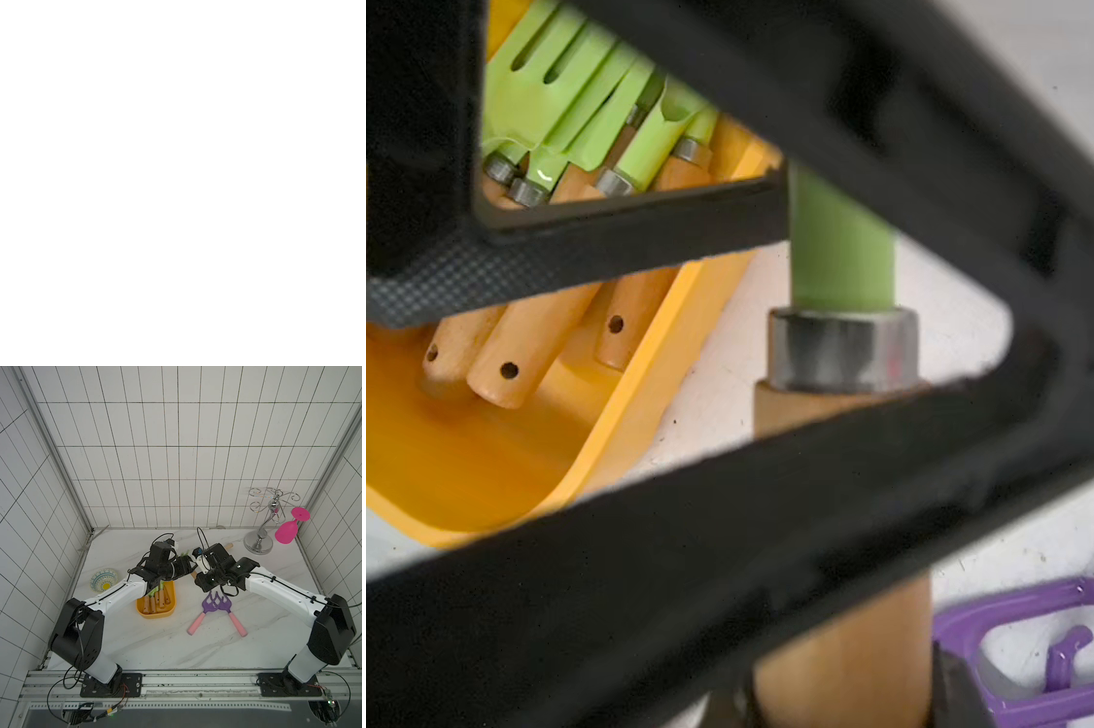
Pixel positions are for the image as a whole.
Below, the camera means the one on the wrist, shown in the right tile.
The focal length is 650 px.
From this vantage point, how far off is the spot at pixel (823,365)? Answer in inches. 2.9 inches.
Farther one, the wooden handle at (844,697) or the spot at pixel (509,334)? The spot at pixel (509,334).
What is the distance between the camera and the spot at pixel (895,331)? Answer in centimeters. 7.3 centimeters.
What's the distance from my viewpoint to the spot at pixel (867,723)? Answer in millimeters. 71 millimeters.
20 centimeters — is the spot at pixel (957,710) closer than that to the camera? Yes.
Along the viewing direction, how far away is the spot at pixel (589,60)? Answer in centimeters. 25.5 centimeters.
